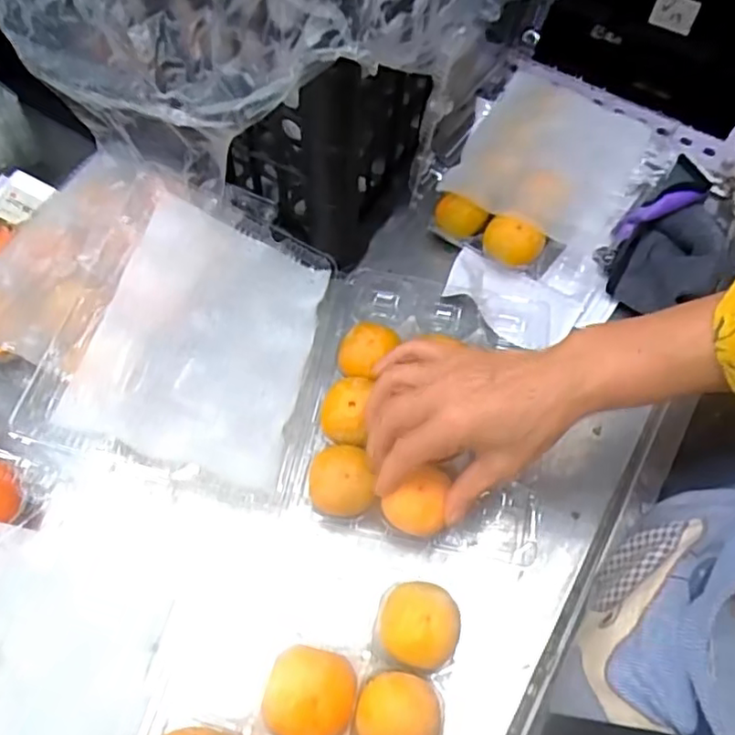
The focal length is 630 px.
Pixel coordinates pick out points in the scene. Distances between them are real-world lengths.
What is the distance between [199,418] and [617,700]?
301 millimetres

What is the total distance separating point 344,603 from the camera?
0.44 m

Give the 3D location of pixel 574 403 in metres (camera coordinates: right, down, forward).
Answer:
(0.120, 0.021, 0.364)

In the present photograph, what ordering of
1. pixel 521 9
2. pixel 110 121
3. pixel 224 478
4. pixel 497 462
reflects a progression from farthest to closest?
1. pixel 521 9
2. pixel 110 121
3. pixel 224 478
4. pixel 497 462

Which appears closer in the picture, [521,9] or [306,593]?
[306,593]

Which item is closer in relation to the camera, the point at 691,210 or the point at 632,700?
the point at 632,700

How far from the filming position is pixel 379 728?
0.35 metres

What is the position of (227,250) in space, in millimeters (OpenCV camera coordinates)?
(-110, -92, 495)

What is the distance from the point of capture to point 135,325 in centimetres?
44.3

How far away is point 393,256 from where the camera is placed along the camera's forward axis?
0.56 metres

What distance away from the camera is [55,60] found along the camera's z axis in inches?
17.86

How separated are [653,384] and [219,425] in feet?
0.92

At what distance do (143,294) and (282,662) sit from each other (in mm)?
266

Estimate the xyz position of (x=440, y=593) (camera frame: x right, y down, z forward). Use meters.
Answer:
(0.045, 0.139, 0.388)

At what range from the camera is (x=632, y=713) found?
283mm

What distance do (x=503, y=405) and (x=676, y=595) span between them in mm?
130

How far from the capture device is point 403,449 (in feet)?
1.29

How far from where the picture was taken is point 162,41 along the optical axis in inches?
16.39

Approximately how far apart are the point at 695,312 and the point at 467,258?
0.23 m

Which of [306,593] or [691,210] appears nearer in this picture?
[306,593]

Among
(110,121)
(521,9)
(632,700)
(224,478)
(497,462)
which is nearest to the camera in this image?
(632,700)

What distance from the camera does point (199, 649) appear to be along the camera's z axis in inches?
16.08

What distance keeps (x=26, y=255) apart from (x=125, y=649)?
304mm
